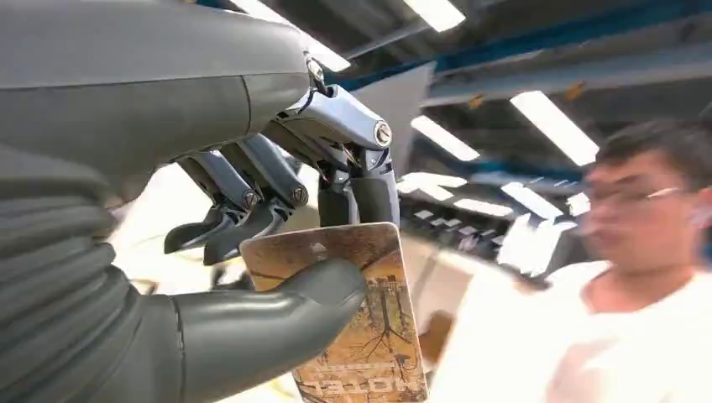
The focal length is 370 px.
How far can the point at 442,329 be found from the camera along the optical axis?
68.4 cm

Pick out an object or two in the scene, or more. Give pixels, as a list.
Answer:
- person (646, 252)
- card (352, 320)
